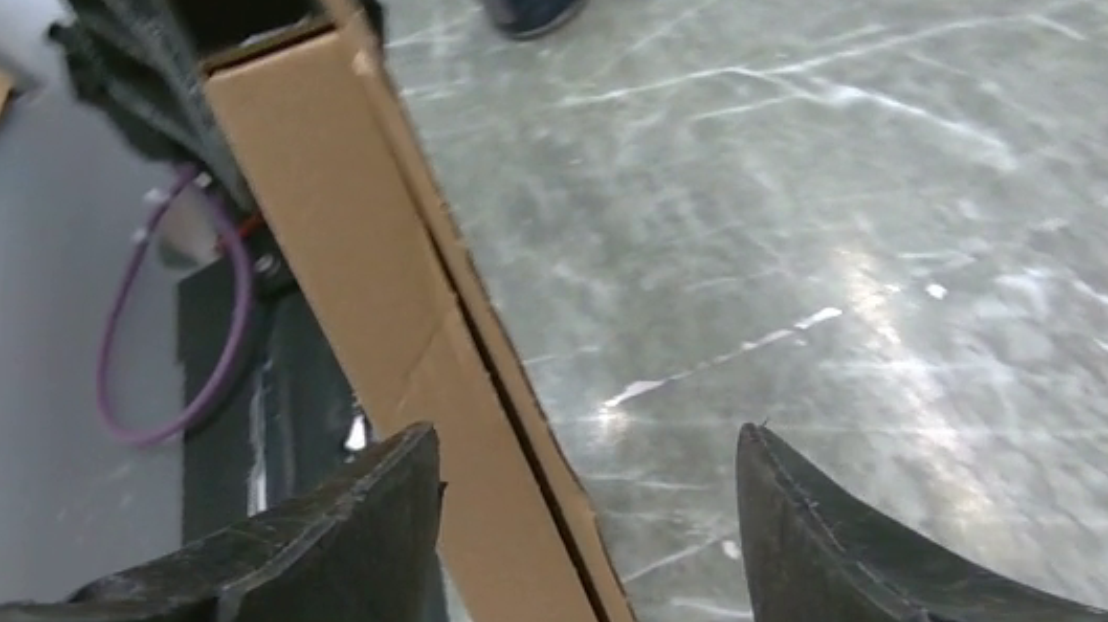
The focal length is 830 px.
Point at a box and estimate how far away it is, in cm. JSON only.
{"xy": [308, 109], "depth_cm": 16.5}
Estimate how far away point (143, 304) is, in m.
0.544
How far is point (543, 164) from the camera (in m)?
0.472
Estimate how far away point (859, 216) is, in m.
0.386
